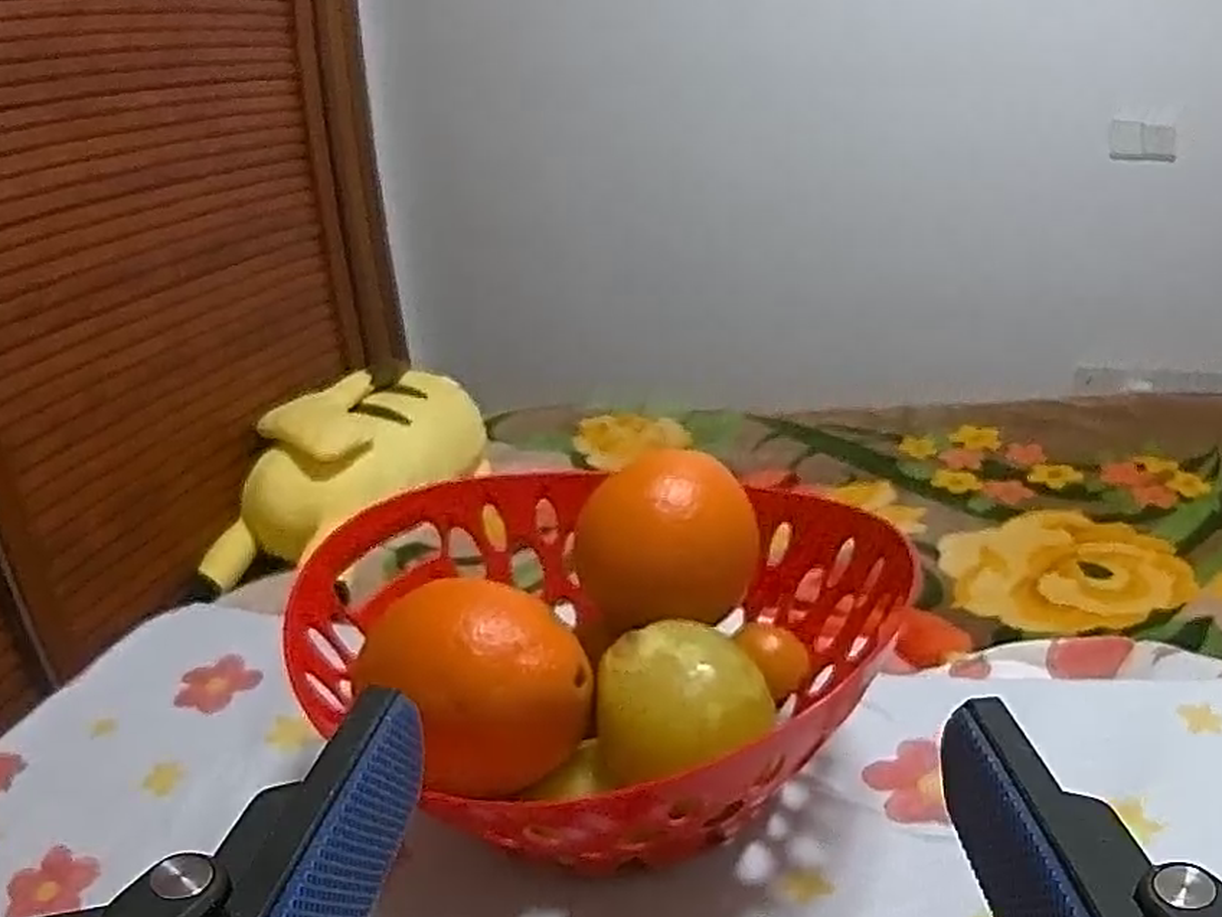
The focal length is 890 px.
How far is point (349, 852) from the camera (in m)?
0.090
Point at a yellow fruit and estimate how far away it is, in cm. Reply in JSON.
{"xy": [685, 698], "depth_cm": 27.3}
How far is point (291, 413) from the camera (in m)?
1.087
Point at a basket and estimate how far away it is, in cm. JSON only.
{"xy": [836, 576], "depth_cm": 37.5}
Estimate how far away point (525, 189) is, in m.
2.231
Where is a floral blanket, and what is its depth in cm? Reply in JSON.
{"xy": [1196, 522], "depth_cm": 102.4}
